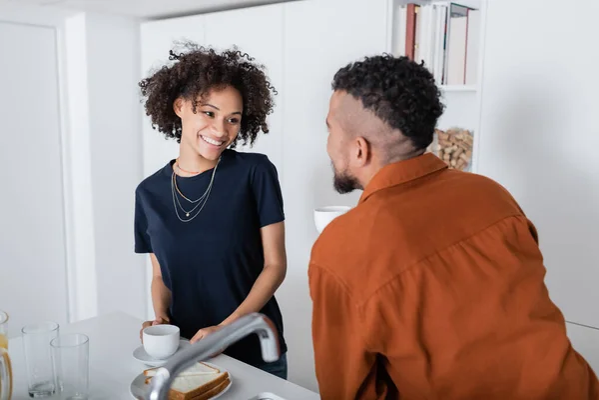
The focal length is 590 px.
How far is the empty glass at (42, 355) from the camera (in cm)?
122.1
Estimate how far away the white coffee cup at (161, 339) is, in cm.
137.7
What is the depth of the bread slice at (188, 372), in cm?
129.9
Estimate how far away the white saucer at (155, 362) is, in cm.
139.6
